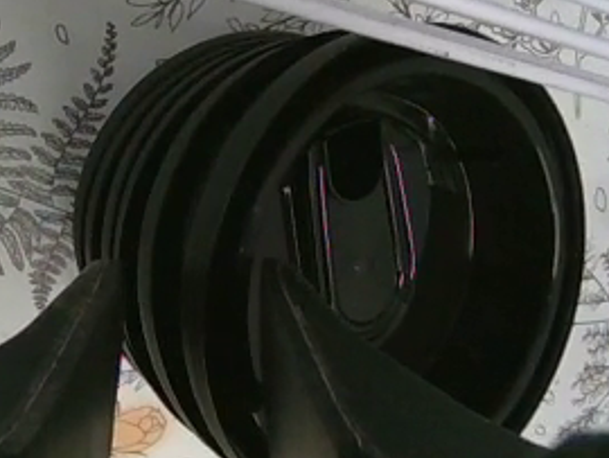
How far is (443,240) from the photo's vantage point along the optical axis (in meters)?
0.203

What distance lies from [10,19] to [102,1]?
22mm

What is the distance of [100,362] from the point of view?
0.366 feet

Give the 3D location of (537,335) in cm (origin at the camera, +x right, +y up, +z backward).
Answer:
(4.6, -2.1, -18.7)

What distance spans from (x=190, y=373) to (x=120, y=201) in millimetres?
39

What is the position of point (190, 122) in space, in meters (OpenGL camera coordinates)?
(-0.020, 0.019, -0.155)

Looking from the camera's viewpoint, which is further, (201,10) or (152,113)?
(201,10)

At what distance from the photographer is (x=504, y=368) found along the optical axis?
190 millimetres

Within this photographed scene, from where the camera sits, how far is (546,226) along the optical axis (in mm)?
184

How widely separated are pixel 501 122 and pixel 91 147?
0.288 feet

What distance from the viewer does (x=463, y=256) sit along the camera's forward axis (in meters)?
0.201

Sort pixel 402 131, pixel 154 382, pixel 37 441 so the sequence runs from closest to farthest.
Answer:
pixel 37 441, pixel 154 382, pixel 402 131

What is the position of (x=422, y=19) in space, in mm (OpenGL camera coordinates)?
(31, 56, -237)

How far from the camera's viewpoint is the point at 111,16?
0.660ft

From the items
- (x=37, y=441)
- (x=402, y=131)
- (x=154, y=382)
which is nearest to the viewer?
(x=37, y=441)

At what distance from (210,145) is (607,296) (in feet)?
0.680

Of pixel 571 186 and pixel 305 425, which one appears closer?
pixel 305 425

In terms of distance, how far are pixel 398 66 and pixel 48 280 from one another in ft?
0.383

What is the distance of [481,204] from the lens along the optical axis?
0.640 ft

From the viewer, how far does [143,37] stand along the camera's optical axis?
0.679ft

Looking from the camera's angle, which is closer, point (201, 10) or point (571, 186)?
point (571, 186)

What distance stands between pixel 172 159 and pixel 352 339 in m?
0.059

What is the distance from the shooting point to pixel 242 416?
0.157m
